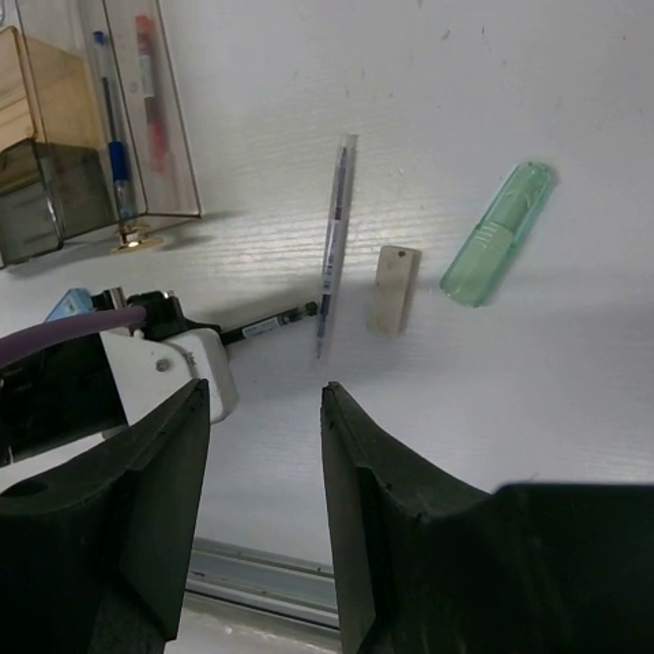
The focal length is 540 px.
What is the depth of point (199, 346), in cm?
22.3
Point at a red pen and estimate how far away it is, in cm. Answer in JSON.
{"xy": [143, 23], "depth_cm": 38.8}
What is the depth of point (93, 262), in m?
0.451
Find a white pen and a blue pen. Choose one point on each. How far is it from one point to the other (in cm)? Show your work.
White pen: at (344, 177), depth ≈ 34.2 cm
Blue pen: at (119, 160), depth ≈ 41.2 cm
Gap in the image plane ≈ 16.9 cm
Depth gap = 41.2 - 34.2 = 7.0 cm
Total distance = √(gap in the image plane² + depth gap²) = √(16.9² + 7.0²) = 18.3 cm
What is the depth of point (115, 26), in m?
0.406
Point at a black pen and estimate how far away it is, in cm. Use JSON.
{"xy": [289, 316], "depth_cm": 36.7}
